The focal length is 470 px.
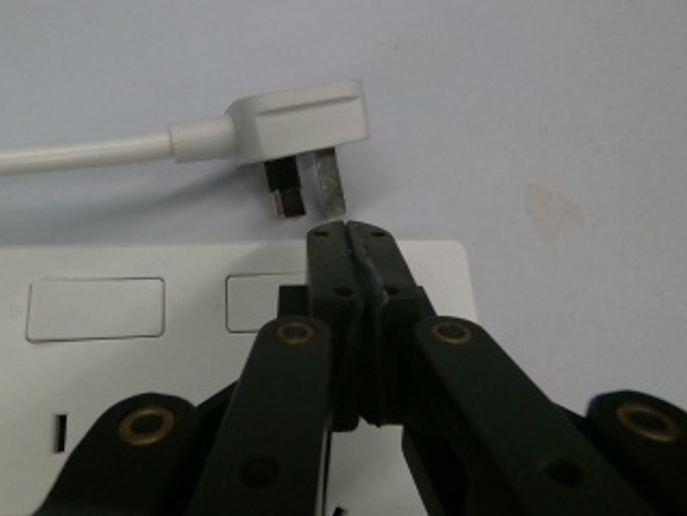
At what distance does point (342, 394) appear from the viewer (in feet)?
0.262

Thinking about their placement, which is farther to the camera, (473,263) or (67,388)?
(473,263)

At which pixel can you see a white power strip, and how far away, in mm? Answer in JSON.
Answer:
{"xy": [74, 355], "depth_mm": 98}

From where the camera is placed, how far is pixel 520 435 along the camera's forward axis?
2.16 inches

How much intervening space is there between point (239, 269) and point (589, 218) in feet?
0.402

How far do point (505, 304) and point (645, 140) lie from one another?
0.295 ft

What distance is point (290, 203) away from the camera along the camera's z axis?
12.7 cm

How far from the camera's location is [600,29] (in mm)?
193

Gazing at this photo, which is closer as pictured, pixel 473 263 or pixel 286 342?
pixel 286 342

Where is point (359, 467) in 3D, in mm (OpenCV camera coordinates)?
(3, 45, 99)

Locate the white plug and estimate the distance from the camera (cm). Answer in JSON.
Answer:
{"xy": [303, 123], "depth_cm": 11.7}

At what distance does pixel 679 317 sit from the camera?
0.161m

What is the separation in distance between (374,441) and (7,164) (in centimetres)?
10.9

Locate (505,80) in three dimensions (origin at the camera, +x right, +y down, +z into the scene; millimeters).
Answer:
(59, -65, 175)

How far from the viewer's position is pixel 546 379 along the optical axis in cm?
14.5

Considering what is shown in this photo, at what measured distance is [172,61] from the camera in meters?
0.152

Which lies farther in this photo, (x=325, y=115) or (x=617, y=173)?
(x=617, y=173)

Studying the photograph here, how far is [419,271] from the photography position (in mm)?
119

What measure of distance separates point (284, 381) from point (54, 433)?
0.065 m
